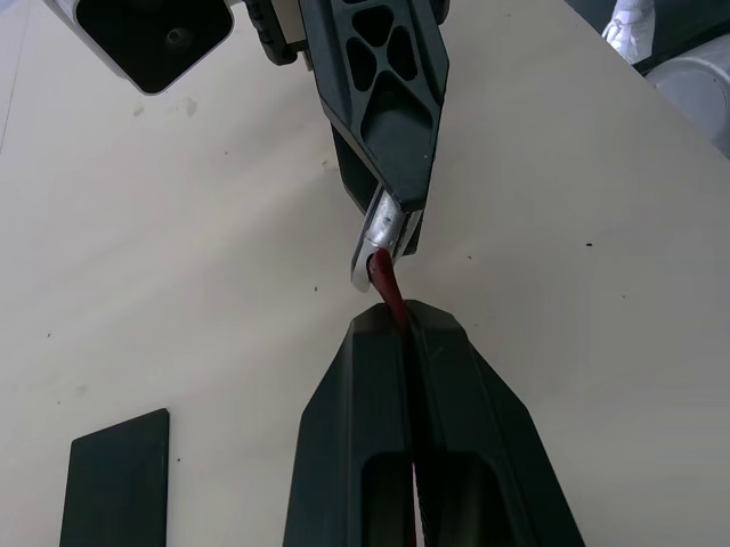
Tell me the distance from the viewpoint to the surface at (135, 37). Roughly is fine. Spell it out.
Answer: Thirteen centimetres
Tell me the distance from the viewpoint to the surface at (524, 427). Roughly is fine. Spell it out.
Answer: Six centimetres
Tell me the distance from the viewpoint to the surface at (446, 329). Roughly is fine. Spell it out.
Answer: Eight centimetres
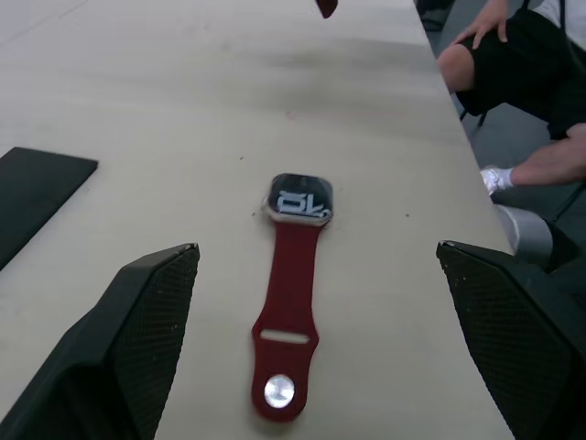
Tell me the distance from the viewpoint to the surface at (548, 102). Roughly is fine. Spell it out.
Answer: Ninety-nine centimetres
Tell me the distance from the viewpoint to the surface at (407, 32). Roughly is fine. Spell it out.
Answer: Forty-six centimetres
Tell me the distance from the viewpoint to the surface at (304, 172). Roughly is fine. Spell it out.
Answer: Twenty-four centimetres
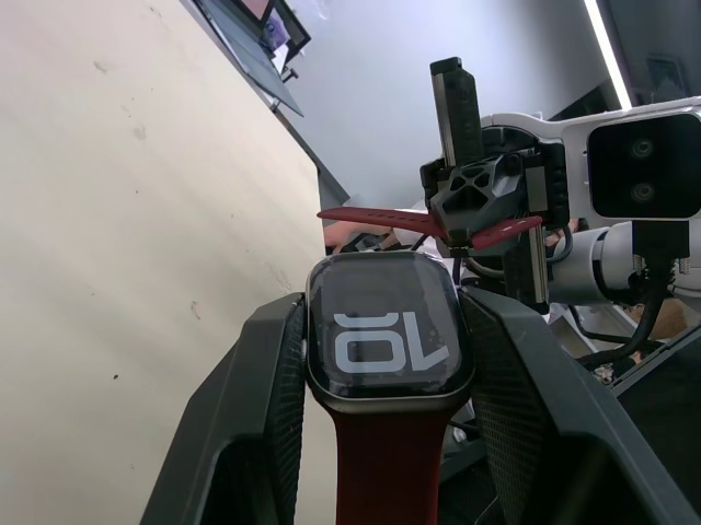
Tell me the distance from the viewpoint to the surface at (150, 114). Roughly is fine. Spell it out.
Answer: Twenty-six centimetres
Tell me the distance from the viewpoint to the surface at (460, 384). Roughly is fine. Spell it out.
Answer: Eight centimetres
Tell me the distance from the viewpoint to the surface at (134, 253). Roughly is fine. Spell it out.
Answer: Eighteen centimetres
